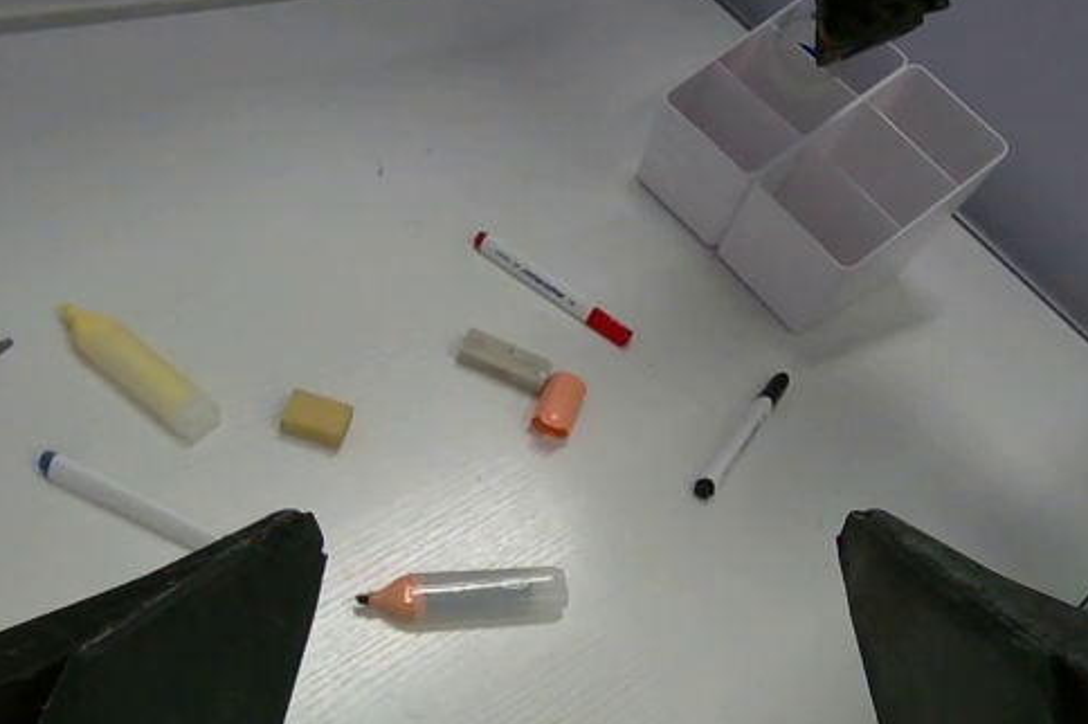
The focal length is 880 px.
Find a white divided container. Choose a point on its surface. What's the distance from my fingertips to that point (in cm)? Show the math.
Where the fingertips would meet: at (578, 526), depth ≈ 14.9 cm
White divided container: at (844, 210), depth ≈ 60.2 cm
Ahead = object depth − fingertip depth = 60.2 − 14.9 = 45.3 cm
Right of the fingertips ≈ 16.4 cm
Down from the fingertips ≈ -16.7 cm
Distance = √(ahead² + right² + down²) = √(45.3² + 16.4² + (-16.7)²) = 51.0 cm
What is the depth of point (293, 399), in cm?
45.8
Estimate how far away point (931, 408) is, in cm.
63.1
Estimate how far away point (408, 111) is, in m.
0.635
